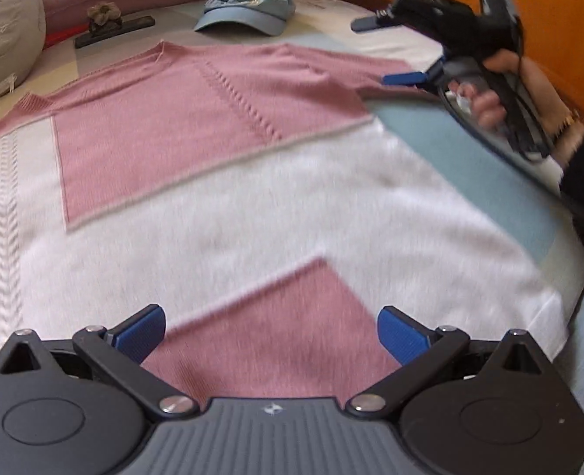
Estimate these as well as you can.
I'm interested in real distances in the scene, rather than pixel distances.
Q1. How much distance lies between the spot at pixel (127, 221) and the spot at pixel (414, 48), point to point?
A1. I get 57.6 centimeters.

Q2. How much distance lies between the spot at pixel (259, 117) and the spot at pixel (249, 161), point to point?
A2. I get 6.0 centimeters.

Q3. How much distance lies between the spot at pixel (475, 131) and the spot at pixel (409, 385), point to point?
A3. I get 34.0 centimeters.

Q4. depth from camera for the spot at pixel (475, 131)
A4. About 31.2 centimeters.

